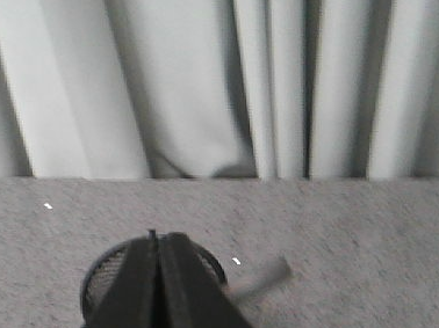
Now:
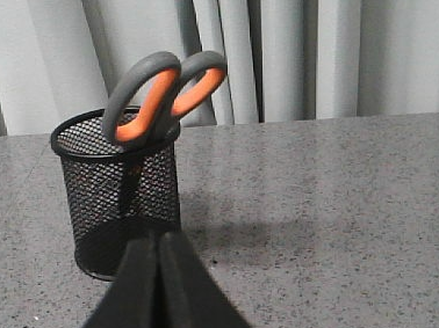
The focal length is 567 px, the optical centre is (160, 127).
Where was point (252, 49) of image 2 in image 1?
[303, 101]
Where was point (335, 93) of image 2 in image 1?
[393, 157]
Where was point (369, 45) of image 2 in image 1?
[438, 103]
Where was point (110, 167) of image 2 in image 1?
out of view
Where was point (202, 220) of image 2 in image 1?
out of view
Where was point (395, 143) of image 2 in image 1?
out of view
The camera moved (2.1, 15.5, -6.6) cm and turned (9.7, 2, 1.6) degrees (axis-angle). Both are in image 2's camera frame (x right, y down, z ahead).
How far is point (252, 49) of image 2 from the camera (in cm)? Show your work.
In image 1: (303, 101)
Lens distortion: small
Without the rotation = (303, 101) rotated by (-9.7, -2, -1.6) degrees = (283, 193)
Disparity in y = 193 - 49 = 144 px
Pixels from centre = 193 - 127 = 66 px
Depth = (focal length * move down - pixels from centre * move ahead) / disparity = (567 * 15.5 - 66 * (-6.6)) / 144 = (8788.5 - (-435.6)) / 144 = 9224.1 / 144 = 64.1 cm
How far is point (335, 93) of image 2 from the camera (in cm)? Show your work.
In image 1: (393, 157)
Lens distortion: small
Without the rotation = (393, 157) rotated by (-9.7, -2, -1.6) degrees = (377, 248)
Disparity in y = 248 - 93 = 155 px
Pixels from centre = 248 - 127 = 121 px
Depth = (focal length * move down - pixels from centre * move ahead) / disparity = (567 * 15.5 - 121 * (-6.6)) / 155 = (8788.5 - (-798.6)) / 155 = 9587.1 / 155 = 61.9 cm
